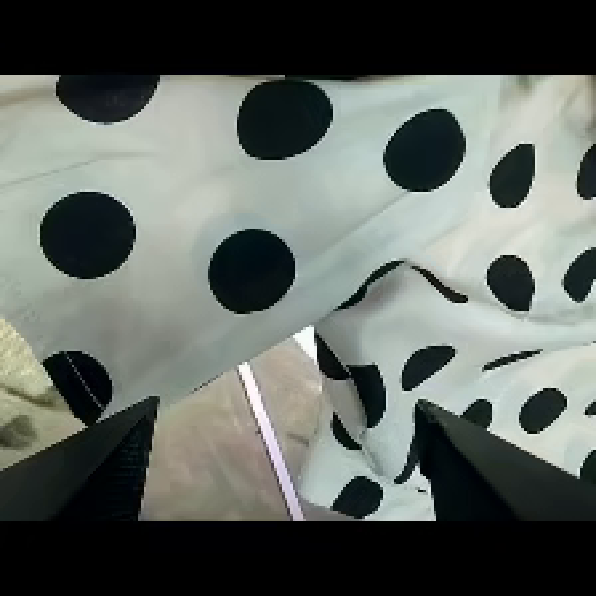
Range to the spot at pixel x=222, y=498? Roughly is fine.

It's roughly 11 in from the lens.

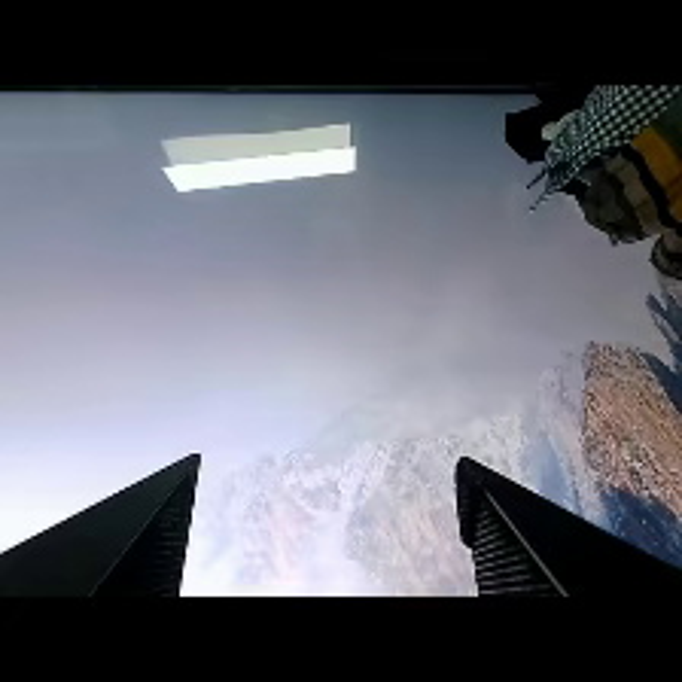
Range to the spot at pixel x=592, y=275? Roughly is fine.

It's roughly 34 in from the lens.

